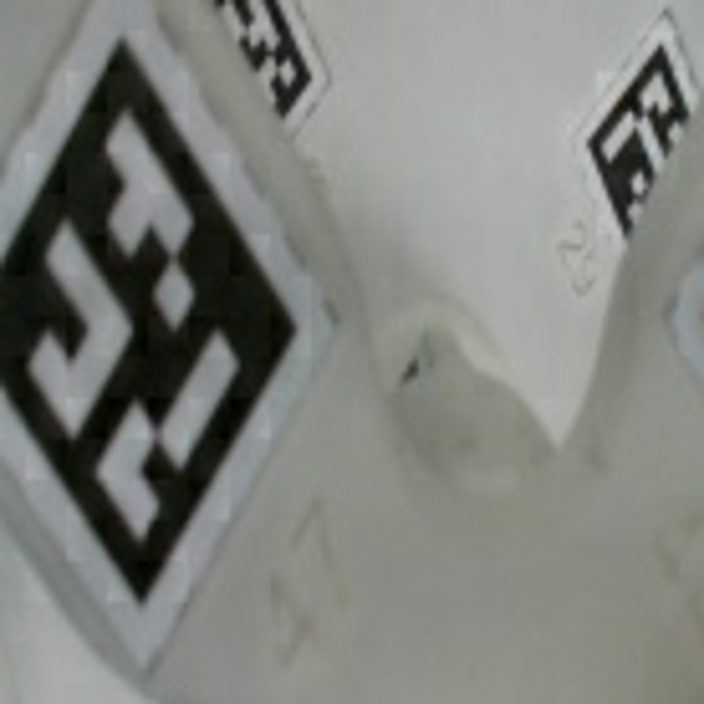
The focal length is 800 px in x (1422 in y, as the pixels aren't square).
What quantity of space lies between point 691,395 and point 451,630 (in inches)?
0.92

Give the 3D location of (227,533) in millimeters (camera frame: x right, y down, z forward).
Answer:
(-10, 8, 68)

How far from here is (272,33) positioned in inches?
6.74

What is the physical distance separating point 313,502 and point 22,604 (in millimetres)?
117

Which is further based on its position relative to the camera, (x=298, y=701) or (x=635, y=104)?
(x=635, y=104)

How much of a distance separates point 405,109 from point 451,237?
18 millimetres

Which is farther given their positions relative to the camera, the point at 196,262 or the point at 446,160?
the point at 446,160

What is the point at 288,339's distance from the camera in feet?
0.22

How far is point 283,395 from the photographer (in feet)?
0.22

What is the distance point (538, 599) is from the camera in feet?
0.23

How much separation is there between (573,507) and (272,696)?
2.8 cm

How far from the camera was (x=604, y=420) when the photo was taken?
68 mm

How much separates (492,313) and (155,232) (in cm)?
12.2

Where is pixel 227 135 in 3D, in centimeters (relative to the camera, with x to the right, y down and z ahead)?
(-1.0, -0.9, 6.4)

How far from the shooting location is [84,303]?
0.07 metres

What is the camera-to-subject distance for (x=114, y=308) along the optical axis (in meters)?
0.07

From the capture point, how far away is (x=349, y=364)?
67mm

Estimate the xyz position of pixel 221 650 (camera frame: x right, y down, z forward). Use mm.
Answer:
(-11, 14, 70)

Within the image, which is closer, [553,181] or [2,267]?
[2,267]

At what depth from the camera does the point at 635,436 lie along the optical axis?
65mm
